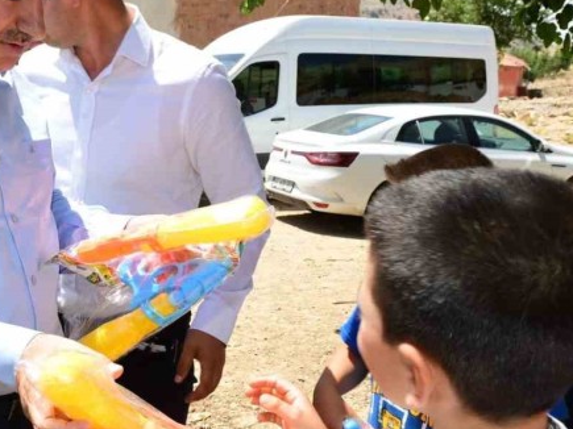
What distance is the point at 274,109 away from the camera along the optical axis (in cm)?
1220

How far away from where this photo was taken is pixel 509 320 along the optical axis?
1.27 m

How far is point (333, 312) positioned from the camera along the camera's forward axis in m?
6.97

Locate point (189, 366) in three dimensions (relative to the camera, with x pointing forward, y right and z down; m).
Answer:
(2.63, -0.31, 0.49)

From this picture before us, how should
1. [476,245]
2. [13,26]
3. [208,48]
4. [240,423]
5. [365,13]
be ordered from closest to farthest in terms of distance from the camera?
[476,245] → [13,26] → [240,423] → [208,48] → [365,13]

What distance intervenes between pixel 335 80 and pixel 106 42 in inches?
416

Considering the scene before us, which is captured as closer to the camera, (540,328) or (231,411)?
(540,328)

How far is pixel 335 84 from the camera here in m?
13.0

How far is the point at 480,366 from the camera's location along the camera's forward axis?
1.29 metres

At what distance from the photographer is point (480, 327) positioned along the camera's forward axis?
4.16ft

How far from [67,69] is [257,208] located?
1.16 meters

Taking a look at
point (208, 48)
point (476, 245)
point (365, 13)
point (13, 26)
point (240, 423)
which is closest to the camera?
point (476, 245)

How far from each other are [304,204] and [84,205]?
26.7ft

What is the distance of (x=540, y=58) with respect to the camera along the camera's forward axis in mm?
44670

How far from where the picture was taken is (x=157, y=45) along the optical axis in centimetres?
268

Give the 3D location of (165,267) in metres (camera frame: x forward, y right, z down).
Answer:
(1.87, -0.28, 0.12)

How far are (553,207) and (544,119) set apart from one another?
25724 mm

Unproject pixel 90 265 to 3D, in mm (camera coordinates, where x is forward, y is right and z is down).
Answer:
(1872, -456, 118)

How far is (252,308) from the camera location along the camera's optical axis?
7.02 metres

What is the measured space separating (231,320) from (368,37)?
11.3 metres

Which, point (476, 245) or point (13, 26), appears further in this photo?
point (13, 26)

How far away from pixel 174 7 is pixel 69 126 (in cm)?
1695

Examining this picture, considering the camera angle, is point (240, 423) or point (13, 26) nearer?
point (13, 26)
